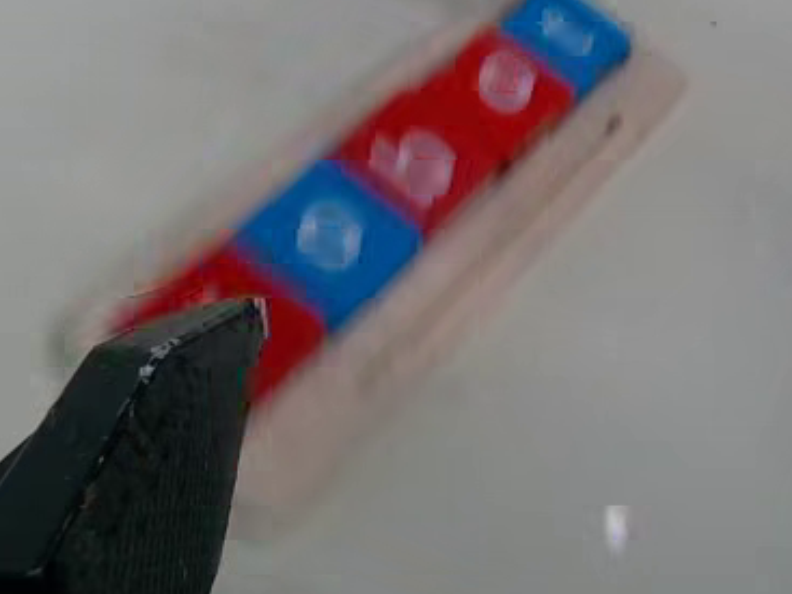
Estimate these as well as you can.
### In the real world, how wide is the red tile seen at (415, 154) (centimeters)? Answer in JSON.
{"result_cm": 3}

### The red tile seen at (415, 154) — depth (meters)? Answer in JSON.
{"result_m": 0.21}

